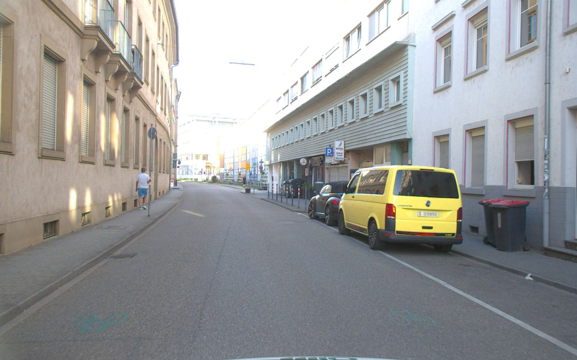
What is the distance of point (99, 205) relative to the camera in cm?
1485

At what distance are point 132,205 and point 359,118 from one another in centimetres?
1121

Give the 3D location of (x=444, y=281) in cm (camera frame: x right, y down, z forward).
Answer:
(243, 160, 775)

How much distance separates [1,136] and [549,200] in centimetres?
1083

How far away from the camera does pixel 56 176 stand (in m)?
11.0

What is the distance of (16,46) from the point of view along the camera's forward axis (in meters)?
8.77

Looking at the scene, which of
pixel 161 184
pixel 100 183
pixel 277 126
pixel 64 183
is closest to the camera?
pixel 64 183

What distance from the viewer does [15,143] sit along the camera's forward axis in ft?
28.5

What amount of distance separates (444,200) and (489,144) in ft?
10.7

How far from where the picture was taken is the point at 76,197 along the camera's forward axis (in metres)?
12.4

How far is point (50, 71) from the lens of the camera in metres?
10.9

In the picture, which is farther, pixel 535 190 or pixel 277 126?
pixel 277 126

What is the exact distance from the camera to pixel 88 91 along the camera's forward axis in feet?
46.1

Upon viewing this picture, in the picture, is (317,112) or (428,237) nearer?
(428,237)

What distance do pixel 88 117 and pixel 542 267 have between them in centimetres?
1214

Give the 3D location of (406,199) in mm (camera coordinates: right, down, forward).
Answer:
(2462, 465, 10528)

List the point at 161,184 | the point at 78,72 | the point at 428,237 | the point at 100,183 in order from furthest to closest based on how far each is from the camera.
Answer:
the point at 161,184
the point at 100,183
the point at 78,72
the point at 428,237

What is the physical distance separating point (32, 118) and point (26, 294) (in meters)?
4.61

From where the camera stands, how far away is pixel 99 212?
14810 mm

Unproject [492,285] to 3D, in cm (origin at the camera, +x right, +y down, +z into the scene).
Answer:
(312, 162, 761)

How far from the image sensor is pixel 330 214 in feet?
54.3

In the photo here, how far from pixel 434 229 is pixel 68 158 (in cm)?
868

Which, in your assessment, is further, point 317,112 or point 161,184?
point 161,184
